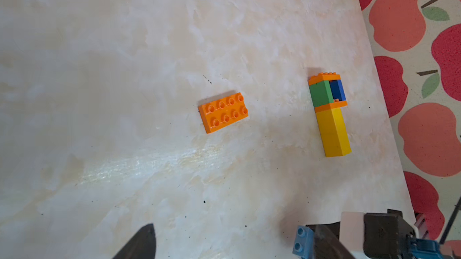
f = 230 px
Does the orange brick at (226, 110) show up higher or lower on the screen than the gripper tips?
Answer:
Higher
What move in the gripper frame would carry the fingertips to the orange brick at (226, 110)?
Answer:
10 mm to the left, 40 mm down, 183 mm forward
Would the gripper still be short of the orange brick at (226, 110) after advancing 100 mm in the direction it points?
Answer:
Yes
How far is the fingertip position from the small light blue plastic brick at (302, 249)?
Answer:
217 mm
